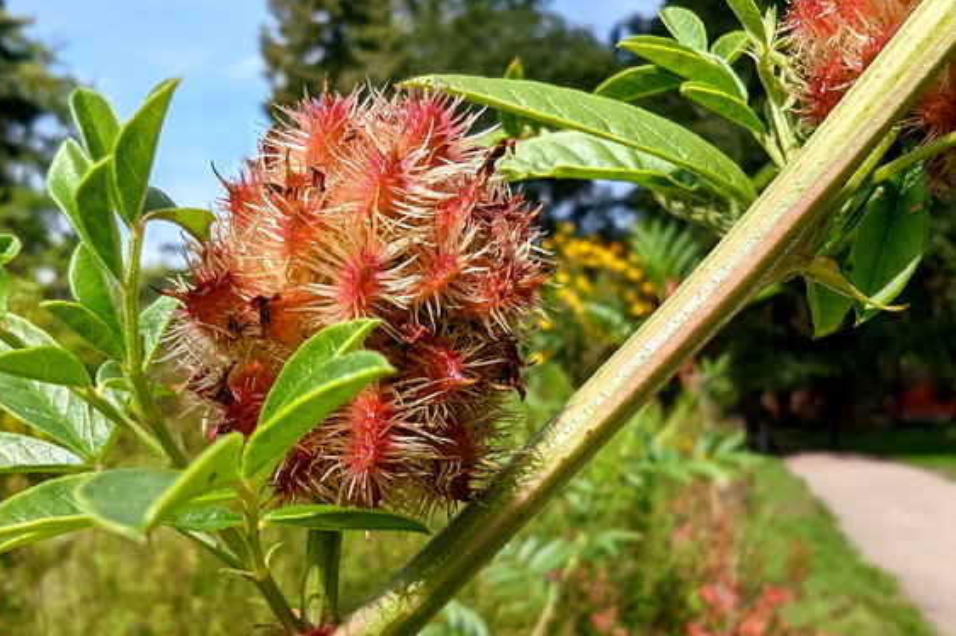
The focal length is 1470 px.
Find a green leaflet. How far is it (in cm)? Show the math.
Position in the image: (603, 126)
Edges: (415, 79), (752, 184)
Size in the image = √((752 - 415)² + (184 - 79)²) = 353 px
True size ≈ 3.9 cm
Distance from the camera = focal length · true size / size in the image = 1470 · 3.9 / 353 = 16.2 cm
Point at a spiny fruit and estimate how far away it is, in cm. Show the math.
Position in the image: (380, 264)
Edges: (356, 94), (383, 502)
Size in the image = √((383 - 356)² + (502 - 94)²) = 409 px
True size ≈ 3.9 cm
Distance from the camera = focal length · true size / size in the image = 1470 · 3.9 / 409 = 14.0 cm
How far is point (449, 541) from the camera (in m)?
0.135
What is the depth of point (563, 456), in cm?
13.6
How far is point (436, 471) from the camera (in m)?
0.142
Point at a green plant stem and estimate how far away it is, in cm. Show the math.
Position in the image: (136, 354)
Edges: (130, 227), (170, 465)
Size in the image = √((170 - 130)² + (465 - 227)²) = 241 px
True size ≈ 2.2 cm
Distance from the camera = focal length · true size / size in the image = 1470 · 2.2 / 241 = 13.4 cm
